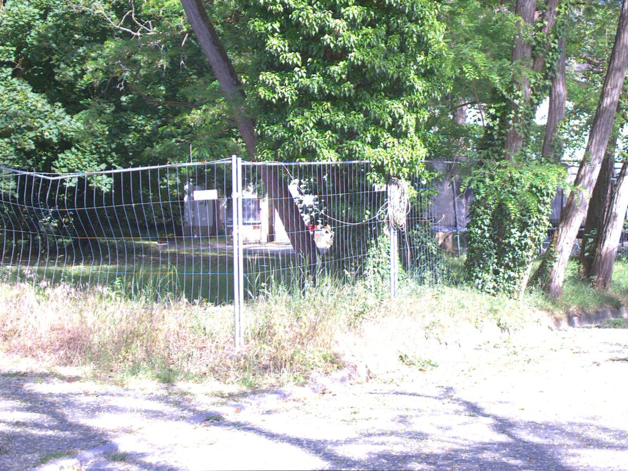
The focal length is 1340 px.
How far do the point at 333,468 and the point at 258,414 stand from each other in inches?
99.6

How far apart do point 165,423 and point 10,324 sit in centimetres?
425

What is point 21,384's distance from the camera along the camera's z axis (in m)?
11.7

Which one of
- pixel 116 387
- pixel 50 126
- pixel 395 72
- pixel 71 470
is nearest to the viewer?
pixel 71 470

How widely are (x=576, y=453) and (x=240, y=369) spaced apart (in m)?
4.35

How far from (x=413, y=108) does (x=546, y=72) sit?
7.54 ft

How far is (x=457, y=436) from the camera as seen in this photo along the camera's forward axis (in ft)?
30.7

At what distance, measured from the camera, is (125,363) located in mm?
12634

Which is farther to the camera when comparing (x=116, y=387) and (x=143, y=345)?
(x=143, y=345)

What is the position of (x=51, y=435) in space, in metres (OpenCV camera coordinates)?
(-1.82, 1.38, 9.34)

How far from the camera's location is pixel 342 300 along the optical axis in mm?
14158

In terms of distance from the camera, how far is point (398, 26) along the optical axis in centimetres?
1497

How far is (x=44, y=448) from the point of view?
351 inches

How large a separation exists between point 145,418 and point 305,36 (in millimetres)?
5891

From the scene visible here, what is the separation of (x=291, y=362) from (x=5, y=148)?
62.8ft

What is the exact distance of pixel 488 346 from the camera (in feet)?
50.2

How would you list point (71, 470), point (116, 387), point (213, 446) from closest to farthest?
point (71, 470), point (213, 446), point (116, 387)

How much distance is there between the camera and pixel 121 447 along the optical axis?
896 cm

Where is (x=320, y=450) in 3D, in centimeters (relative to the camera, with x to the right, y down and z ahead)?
(4, 137, 867)

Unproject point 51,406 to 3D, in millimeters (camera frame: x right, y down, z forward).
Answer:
(-2062, 1335, 10543)

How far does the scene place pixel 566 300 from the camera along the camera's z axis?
18.4 meters

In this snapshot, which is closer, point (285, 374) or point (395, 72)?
point (285, 374)

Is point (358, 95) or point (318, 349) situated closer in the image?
point (318, 349)
